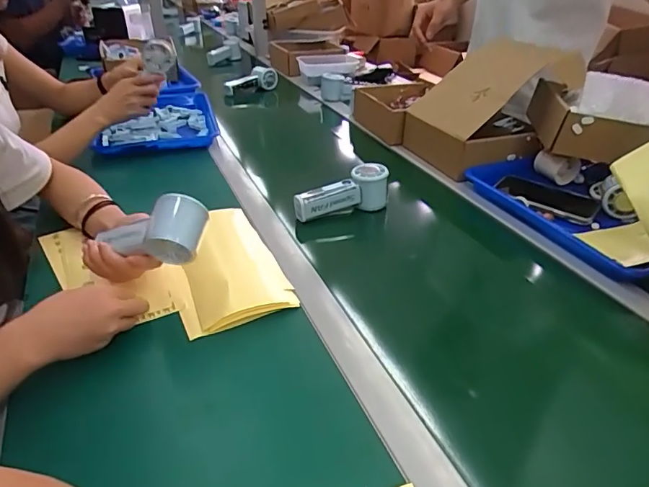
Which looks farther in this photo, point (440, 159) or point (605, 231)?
point (440, 159)

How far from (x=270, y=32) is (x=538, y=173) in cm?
116.9

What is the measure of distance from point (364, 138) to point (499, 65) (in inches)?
12.29

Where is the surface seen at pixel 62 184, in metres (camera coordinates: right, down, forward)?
(-0.371, -0.083, 0.674)

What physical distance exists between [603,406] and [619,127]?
57.6 centimetres

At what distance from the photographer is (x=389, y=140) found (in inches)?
39.65

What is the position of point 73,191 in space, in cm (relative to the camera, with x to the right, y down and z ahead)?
(-35.0, -7.2, 66.5)

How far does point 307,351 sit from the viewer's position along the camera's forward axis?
0.484 metres

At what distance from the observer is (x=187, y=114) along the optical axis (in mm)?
1049

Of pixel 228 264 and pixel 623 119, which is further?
pixel 623 119

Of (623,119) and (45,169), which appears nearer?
(45,169)

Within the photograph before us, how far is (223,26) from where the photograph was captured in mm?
2105

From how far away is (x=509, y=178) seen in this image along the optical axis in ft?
2.584

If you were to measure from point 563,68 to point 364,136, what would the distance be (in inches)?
16.19

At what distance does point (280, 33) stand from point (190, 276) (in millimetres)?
1320

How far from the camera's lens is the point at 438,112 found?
1.023 metres

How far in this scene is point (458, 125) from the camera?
1.034 metres

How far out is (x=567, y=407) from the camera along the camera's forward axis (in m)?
1.038

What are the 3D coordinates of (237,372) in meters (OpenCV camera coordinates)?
(-0.086, 0.128, 0.471)

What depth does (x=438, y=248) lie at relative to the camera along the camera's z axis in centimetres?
112.8

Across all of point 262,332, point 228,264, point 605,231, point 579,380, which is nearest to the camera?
point 262,332

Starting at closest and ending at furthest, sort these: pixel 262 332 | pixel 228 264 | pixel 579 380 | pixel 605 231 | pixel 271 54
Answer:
pixel 262 332
pixel 228 264
pixel 605 231
pixel 579 380
pixel 271 54

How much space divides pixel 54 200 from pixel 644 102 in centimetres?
89.8
